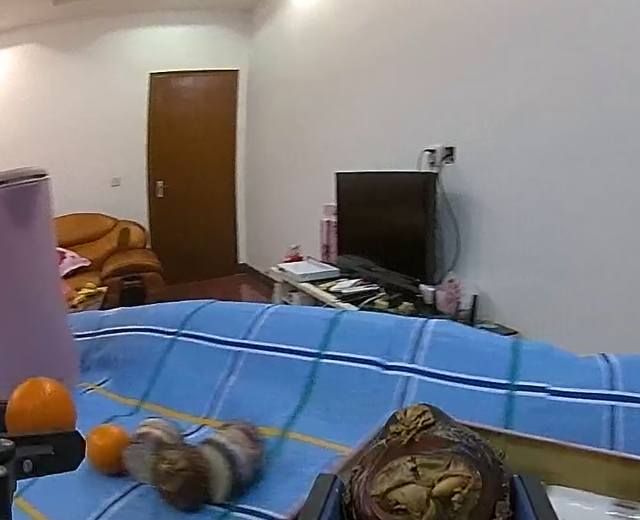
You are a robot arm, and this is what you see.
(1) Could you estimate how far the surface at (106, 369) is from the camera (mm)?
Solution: 465 millimeters.
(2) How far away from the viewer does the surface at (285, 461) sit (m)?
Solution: 0.297 meters.
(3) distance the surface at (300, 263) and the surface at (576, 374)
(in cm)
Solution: 234.3 centimeters.
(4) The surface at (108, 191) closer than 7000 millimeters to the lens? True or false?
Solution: True.
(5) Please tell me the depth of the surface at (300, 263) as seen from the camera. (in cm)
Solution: 262.2 centimeters.
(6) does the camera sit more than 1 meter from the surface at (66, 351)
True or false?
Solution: False.
